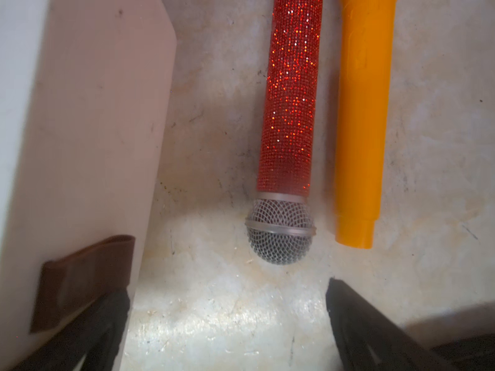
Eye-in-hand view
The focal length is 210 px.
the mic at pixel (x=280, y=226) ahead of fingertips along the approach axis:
48 mm
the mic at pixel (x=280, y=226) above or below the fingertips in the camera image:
above
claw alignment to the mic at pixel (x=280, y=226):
35 mm to the right / 3 mm up
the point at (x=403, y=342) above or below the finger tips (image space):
below
